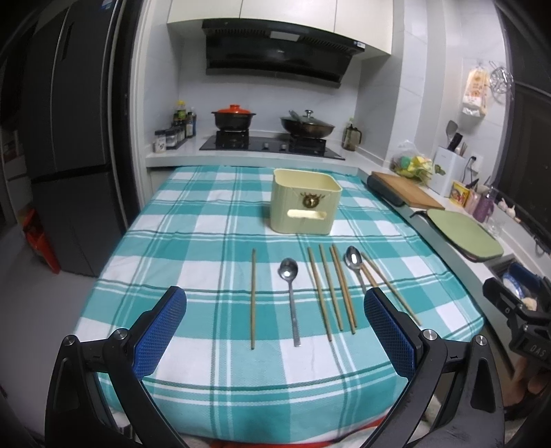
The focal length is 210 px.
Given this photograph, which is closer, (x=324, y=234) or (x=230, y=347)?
(x=230, y=347)

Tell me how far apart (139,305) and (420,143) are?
4.607 ft

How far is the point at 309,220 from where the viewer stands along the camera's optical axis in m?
0.508

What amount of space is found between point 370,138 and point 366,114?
7.19 inches

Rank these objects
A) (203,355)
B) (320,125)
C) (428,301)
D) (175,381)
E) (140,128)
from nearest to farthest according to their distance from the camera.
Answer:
(175,381)
(203,355)
(428,301)
(140,128)
(320,125)

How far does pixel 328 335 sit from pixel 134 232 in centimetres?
48.3

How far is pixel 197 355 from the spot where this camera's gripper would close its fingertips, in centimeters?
21.0

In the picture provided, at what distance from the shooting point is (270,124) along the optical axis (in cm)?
134.5

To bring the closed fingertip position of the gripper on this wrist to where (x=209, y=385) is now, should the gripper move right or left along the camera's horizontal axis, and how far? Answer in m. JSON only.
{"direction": "left", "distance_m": 0.082}

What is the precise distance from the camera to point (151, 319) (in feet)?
0.241

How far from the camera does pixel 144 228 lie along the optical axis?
470 millimetres

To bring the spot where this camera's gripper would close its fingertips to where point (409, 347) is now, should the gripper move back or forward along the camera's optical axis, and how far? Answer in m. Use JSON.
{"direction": "back", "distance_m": 0.072}

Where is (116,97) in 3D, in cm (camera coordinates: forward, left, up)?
(56.7, 64.3, 53.8)

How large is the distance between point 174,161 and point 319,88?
1.083m

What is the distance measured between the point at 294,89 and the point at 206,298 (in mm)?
1398

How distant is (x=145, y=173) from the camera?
2.718ft

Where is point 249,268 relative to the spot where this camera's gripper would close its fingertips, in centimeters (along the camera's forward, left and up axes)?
(27.7, 4.7, -4.4)

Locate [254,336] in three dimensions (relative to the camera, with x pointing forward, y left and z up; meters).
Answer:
(0.284, 0.028, -0.159)

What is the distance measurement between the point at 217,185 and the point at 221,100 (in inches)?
33.83

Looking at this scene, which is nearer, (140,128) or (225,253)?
(225,253)

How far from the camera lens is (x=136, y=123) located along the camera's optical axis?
2.192 feet

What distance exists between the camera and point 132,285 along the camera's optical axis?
12.70 inches

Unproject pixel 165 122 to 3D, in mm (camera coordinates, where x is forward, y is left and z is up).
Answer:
(976, 608, 590)

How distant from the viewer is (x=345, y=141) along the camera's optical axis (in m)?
1.357

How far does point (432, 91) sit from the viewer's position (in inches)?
29.56

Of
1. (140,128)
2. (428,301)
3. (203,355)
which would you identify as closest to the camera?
(203,355)

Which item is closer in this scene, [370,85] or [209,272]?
[209,272]
